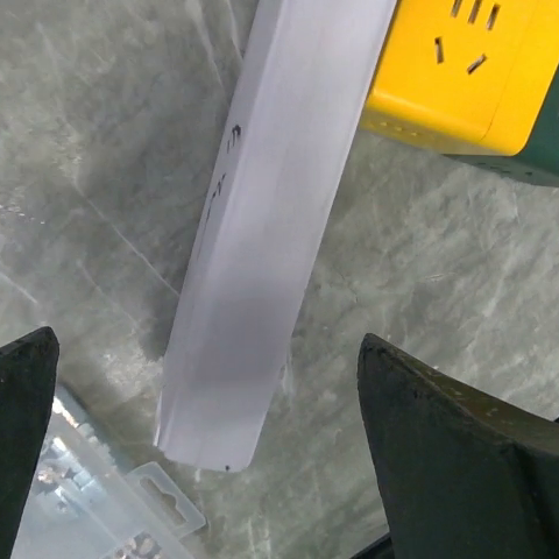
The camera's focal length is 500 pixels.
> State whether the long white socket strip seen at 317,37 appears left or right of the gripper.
Right
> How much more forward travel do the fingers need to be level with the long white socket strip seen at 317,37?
Roughly 0.054 meters
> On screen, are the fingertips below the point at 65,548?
No
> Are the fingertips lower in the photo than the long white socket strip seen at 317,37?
Yes
